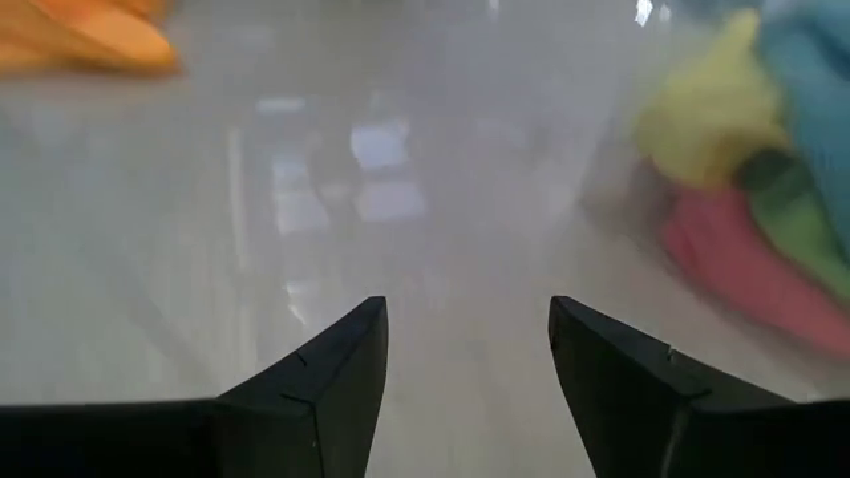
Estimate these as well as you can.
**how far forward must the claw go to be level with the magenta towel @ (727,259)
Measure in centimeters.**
10.1

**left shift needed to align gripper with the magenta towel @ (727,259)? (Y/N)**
N

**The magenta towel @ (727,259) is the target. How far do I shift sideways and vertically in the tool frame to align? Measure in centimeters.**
13.6 right, then 2.8 down

